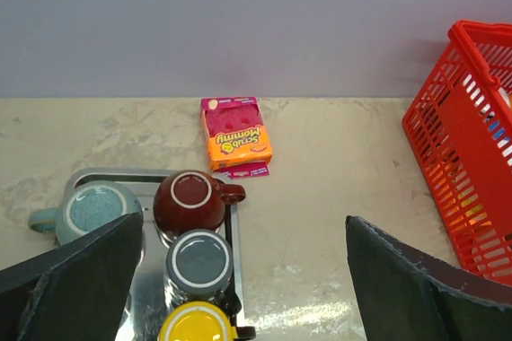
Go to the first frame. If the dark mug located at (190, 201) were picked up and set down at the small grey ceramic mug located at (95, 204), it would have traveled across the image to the left.
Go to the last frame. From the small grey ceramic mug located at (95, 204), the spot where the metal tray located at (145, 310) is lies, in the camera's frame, 5.4 cm to the right, 14.6 cm down and 2.7 cm forward.
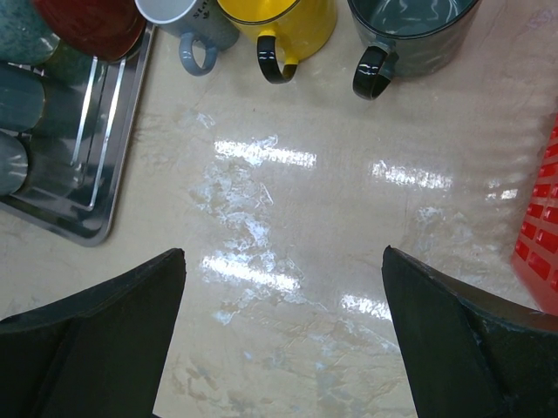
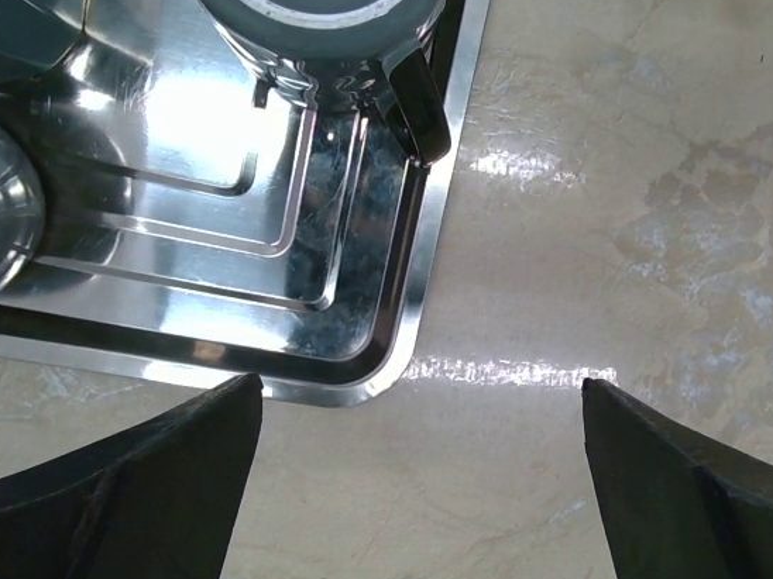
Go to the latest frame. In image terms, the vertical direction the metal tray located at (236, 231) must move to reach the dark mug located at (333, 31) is up.
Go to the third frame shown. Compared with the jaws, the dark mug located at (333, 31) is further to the left in the image.
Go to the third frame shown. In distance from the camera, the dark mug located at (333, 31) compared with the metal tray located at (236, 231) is closer.
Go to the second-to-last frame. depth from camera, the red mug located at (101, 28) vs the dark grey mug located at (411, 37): farther
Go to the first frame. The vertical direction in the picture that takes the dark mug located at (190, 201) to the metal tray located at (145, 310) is down.
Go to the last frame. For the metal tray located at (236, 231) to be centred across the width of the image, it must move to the right.
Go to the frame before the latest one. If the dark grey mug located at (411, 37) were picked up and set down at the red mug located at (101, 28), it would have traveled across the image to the left.
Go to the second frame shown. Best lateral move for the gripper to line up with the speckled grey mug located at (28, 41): left.
